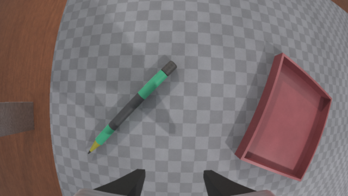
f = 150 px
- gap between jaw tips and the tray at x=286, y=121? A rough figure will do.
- ~149 millimetres
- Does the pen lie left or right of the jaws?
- left
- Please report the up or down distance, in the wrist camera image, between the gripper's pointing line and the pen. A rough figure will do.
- up: 60 millimetres
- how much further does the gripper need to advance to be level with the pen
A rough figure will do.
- ~27 millimetres
